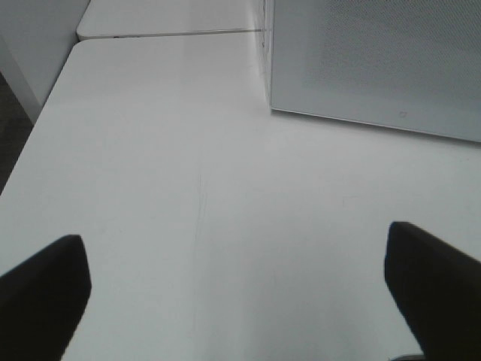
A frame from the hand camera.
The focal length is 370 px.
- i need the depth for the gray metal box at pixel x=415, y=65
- 418 millimetres
